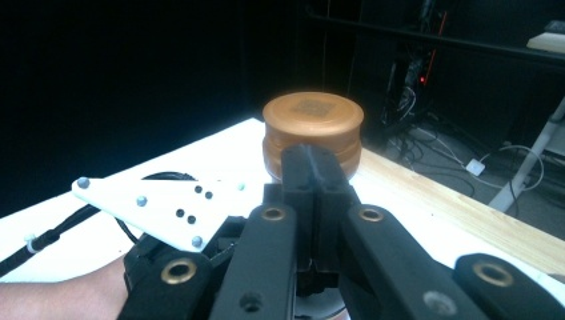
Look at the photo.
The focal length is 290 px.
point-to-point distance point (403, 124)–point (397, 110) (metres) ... 0.11
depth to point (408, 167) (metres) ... 1.64
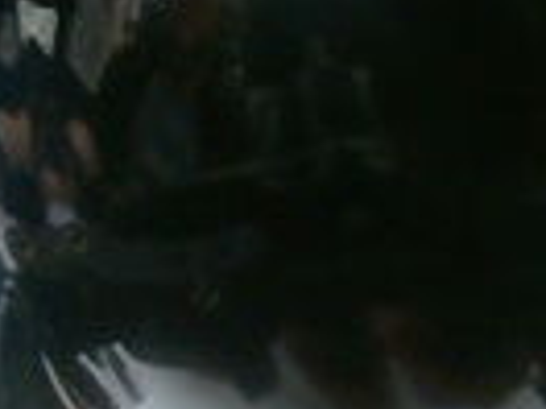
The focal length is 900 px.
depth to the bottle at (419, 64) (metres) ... 0.05
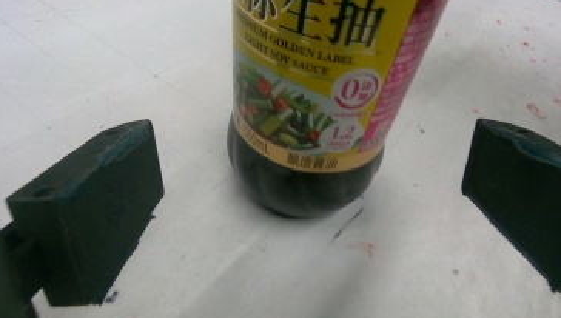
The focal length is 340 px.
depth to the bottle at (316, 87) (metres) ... 0.09
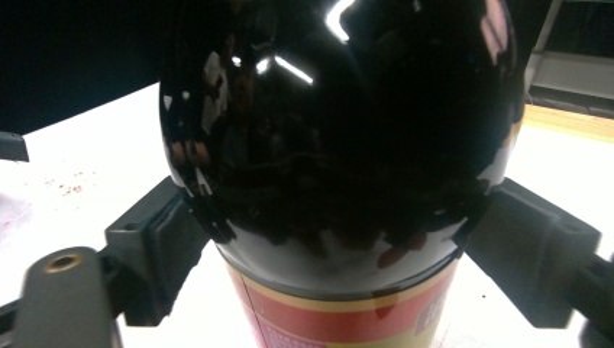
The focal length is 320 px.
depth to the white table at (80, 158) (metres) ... 0.35
